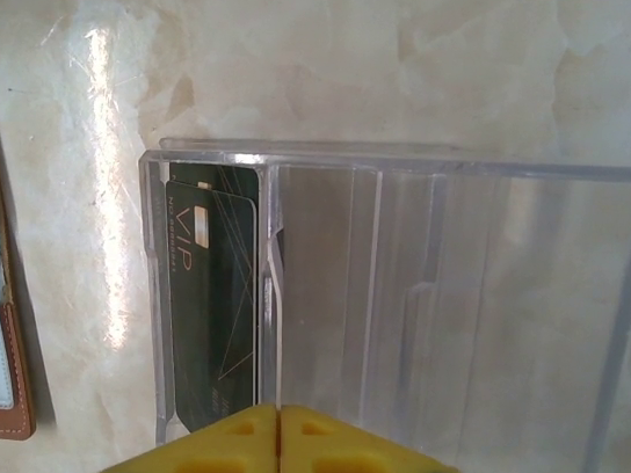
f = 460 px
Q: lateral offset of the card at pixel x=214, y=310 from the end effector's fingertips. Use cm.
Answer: 1.8 to the left
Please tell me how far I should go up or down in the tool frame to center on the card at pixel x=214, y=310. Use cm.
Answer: 0.4 up
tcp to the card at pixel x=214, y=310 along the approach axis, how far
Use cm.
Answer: 3.9
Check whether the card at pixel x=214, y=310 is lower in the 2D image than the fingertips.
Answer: no
